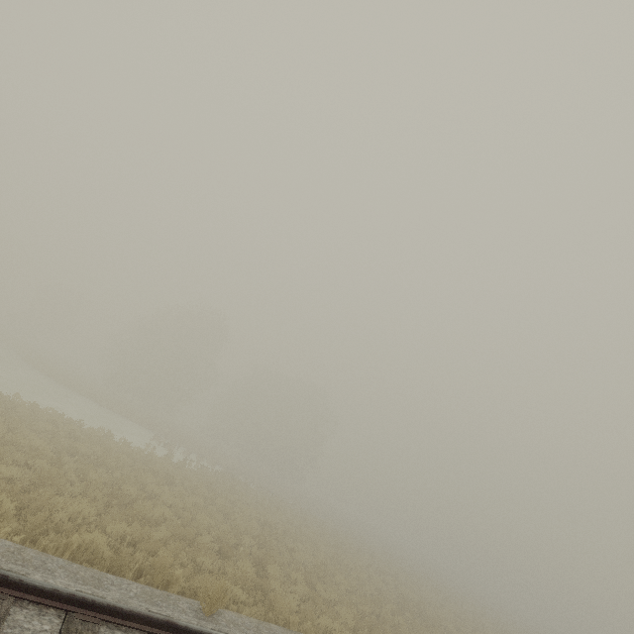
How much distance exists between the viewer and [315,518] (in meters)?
30.3

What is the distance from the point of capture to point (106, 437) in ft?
61.7

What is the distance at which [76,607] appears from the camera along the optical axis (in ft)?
14.9

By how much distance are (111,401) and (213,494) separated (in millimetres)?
25869

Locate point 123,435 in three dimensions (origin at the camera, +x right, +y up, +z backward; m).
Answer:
(-15.82, -9.67, -25.89)

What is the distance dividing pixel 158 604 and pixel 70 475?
693 cm

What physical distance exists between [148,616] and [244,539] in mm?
8941

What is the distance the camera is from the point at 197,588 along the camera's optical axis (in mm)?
7656

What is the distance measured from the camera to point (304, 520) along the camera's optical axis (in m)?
26.4

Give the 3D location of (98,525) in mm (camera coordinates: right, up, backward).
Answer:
(-5835, -5571, -8469)

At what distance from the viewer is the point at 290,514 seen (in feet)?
80.9

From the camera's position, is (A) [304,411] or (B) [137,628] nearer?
(B) [137,628]

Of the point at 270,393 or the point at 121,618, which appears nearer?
the point at 121,618

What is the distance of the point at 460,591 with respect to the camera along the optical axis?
35000mm

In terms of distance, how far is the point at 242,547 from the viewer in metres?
12.6

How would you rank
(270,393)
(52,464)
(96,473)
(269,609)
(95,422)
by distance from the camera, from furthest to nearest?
1. (270,393)
2. (95,422)
3. (96,473)
4. (52,464)
5. (269,609)

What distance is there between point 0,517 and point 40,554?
1.55 m

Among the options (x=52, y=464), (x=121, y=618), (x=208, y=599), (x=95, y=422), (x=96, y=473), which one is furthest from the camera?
(x=95, y=422)

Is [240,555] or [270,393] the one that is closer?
[240,555]
